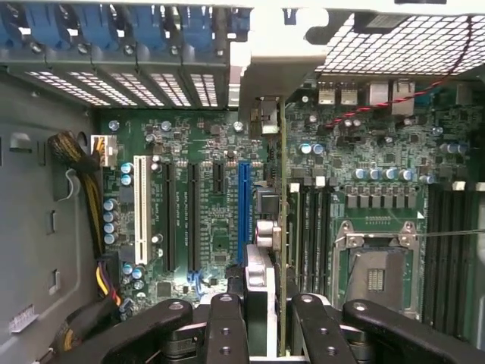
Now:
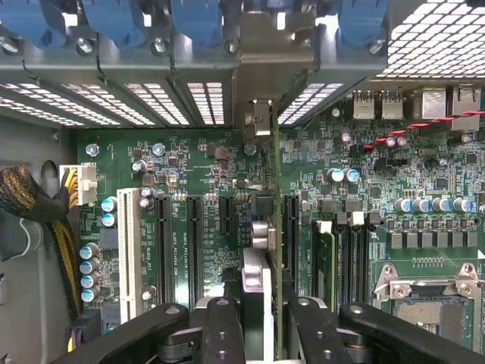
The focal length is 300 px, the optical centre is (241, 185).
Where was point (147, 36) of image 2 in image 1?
[167, 44]
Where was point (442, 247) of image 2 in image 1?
[388, 208]
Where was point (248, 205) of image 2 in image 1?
[236, 172]
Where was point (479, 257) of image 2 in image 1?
[418, 217]
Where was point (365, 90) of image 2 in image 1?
[328, 82]
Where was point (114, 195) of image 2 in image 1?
[131, 161]
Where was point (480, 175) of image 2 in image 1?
[420, 152]
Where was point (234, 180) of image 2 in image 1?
[225, 152]
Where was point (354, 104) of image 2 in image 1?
[319, 92]
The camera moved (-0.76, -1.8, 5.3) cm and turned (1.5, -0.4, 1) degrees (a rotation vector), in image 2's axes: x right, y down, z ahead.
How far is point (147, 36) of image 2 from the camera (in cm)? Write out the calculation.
In image 1: (167, 44)
Lens distortion: small
Without the rotation = (167, 44) rotated by (-1.5, 0.4, -1) degrees = (168, 55)
Shift in x = 168 - 147 = 21 px
Pixels from centre = 168 - 241 = -73 px
Depth = (focal length × move right - pixels from centre × move ahead) / shift = (300 × (-0.76) - (-73) × 5.3) / 21 = (-228 - (-386.9)) / 21 = 158.9 / 21 = 7.6 cm
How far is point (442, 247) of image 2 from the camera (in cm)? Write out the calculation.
In image 1: (388, 208)
Lens distortion: small
Without the rotation = (388, 208) rotated by (-1.5, 0.4, -1) degrees = (391, 213)
Shift in x = 391 - 442 = -51 px
Pixels from centre = 391 - 241 = 150 px
Depth = (focal length × move right - pixels from centre × move ahead) / shift = (300 × (-0.76) - 150 × 5.3) / (-51) = (-228 - 795) / (-51) = -1023 / (-51) = 20.1 cm
